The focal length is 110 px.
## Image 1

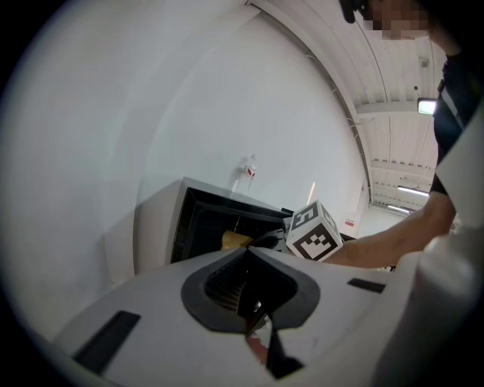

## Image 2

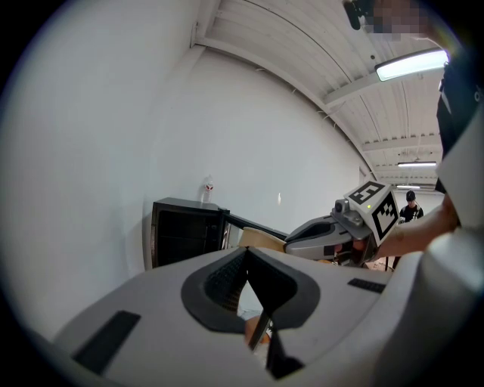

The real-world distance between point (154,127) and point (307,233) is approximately 114.5 cm.
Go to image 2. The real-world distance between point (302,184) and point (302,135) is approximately 66.0 cm.
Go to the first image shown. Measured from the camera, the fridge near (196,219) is 20.1 cm away.
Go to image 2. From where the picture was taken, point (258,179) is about 108.4 cm away.
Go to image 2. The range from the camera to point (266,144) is 111.3 cm.
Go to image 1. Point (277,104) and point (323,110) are 75.9 cm apart.
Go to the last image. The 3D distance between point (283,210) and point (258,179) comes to 46.1 cm.
